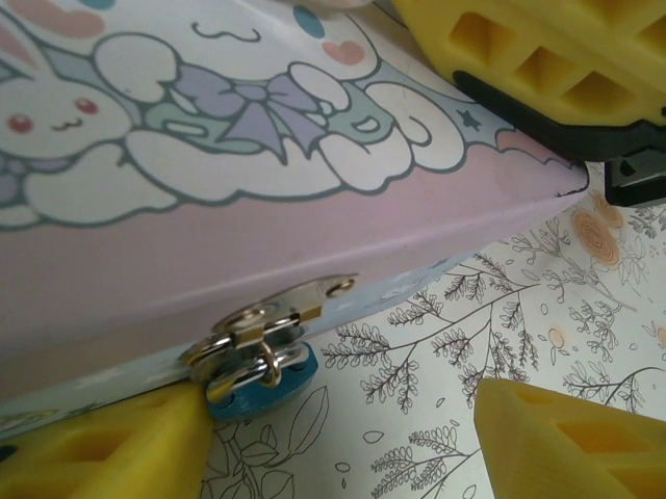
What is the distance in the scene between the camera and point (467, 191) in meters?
0.07

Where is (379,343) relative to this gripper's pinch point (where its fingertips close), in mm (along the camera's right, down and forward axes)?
(13, -3, 44)

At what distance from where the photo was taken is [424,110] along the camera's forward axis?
0.251 ft

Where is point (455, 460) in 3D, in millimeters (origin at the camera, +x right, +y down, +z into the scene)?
(38, 67, 129)

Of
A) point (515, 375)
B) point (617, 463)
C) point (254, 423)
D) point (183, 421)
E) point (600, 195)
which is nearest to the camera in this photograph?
point (617, 463)

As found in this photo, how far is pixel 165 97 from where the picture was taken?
0.05 metres

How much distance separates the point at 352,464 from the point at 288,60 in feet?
0.34

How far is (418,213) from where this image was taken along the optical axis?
6.3 cm

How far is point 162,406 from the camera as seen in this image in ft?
0.25

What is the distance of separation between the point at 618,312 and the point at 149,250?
0.799ft

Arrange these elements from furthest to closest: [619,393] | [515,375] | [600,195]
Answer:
[600,195] > [619,393] > [515,375]

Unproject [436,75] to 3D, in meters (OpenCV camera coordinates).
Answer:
(0.021, -0.037, 0.085)

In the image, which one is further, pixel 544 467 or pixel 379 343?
pixel 379 343

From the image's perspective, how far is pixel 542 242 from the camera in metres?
0.21

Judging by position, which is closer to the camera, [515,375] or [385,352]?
[385,352]

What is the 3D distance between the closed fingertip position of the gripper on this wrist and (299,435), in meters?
0.03

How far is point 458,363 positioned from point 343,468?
2.33 inches

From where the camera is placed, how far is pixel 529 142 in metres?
0.09

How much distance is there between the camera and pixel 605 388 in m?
0.18

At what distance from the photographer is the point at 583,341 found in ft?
0.62

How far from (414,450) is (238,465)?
0.05m

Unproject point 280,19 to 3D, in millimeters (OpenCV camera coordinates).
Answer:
(-10, -40, 69)

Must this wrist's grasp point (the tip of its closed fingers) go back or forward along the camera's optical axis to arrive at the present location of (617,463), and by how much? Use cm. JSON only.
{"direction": "back", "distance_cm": 3.5}

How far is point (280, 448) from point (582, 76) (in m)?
0.11

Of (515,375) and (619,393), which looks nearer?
(515,375)

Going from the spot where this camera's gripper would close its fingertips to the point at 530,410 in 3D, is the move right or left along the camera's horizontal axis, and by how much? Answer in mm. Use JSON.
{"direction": "right", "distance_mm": 33}
